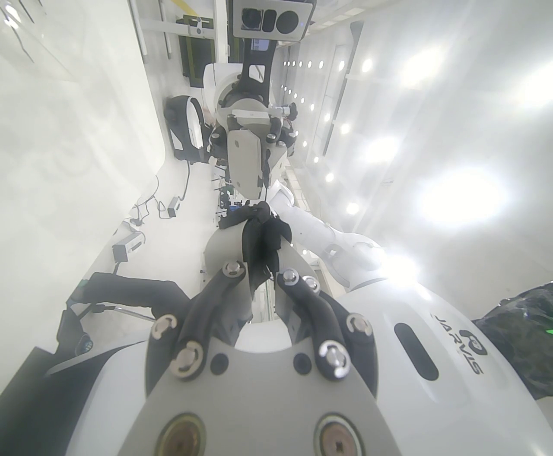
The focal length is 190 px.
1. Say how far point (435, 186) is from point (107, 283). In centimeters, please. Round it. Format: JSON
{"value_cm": 454}
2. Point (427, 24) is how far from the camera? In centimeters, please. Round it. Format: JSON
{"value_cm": 333}
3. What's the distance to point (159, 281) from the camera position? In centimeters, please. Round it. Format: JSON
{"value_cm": 108}
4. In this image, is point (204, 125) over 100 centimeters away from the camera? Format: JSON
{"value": true}
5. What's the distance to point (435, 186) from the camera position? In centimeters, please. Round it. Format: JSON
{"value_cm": 334}
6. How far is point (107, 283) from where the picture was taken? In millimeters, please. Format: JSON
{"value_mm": 1000}
